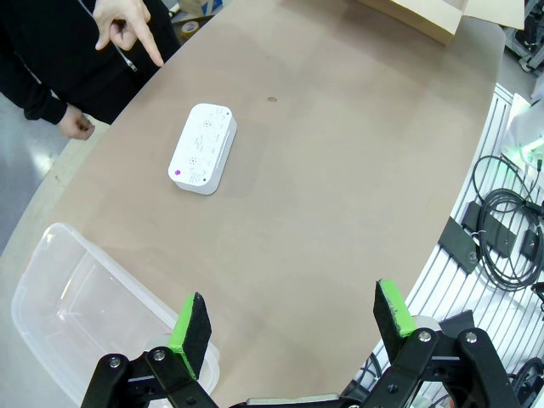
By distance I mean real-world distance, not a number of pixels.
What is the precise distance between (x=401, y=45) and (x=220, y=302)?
587 mm

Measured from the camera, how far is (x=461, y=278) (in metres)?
0.553

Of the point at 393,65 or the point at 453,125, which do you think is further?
the point at 393,65

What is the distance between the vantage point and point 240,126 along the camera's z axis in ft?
1.648

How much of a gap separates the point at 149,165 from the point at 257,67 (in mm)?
265

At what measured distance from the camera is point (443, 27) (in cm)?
38.6

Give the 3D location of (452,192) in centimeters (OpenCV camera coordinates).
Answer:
(30.3, -2.6, 45.2)

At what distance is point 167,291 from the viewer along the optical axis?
0.445m

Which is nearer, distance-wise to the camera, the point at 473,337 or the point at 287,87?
the point at 473,337

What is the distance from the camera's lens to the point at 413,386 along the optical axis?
71mm

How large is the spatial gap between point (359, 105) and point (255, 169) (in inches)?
8.35

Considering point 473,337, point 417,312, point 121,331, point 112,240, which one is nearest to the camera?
point 473,337

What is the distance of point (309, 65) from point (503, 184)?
53.6 cm

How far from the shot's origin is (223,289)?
1.449ft

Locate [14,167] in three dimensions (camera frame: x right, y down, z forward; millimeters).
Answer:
(-1759, -279, 1566)

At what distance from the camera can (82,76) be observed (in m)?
0.554

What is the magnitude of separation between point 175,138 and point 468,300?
668mm

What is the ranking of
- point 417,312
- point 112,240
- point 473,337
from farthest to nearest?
point 417,312 > point 112,240 > point 473,337

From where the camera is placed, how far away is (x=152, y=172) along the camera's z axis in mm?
494

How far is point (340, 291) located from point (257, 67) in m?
0.414

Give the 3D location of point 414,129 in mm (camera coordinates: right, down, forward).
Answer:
(248, -135, 481)

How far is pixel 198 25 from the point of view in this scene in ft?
5.523

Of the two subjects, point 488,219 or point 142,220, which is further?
point 488,219
